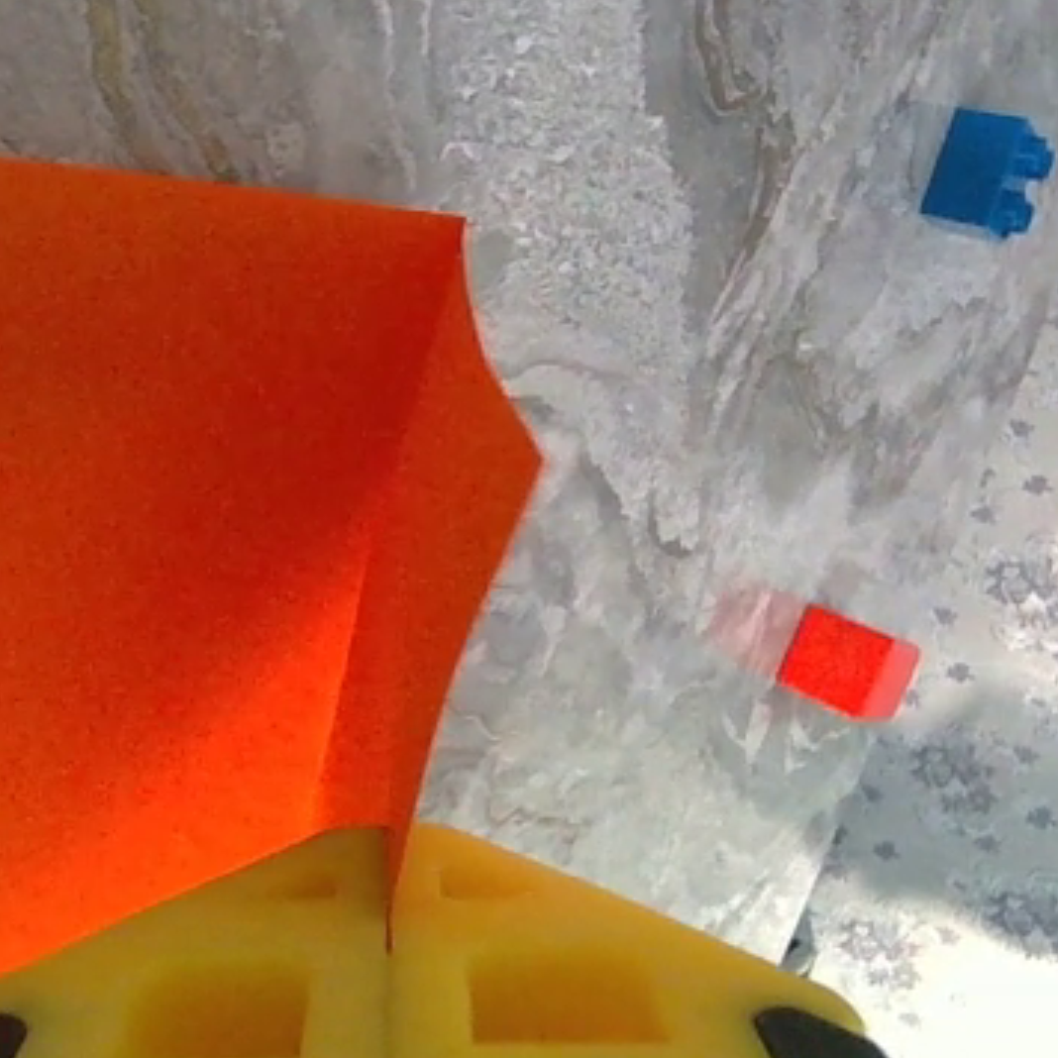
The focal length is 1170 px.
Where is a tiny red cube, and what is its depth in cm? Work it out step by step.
Pixel: (854, 670)
Opposite edges: (831, 705), (864, 628)
Size in the image = √((864 − 831)² + (705 − 628)²) = 84 px
Real size ≈ 2.8 cm
Distance from the camera = focal length × real size ÷ size in the image = 1170 × 2.8 ÷ 84 = 39.0 cm
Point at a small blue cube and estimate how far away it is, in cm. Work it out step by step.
Pixel: (997, 153)
Opposite edges: (972, 225), (1011, 116)
Size in the image = √((1011 − 972)² + (225 − 116)²) = 116 px
Real size ≈ 3.2 cm
Distance from the camera = focal length × real size ÷ size in the image = 1170 × 3.2 ÷ 116 = 32.3 cm
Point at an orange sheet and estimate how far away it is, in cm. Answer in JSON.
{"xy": [81, 506], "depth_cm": 12.5}
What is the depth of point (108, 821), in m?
0.145
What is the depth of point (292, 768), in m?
0.160
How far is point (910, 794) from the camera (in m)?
0.668
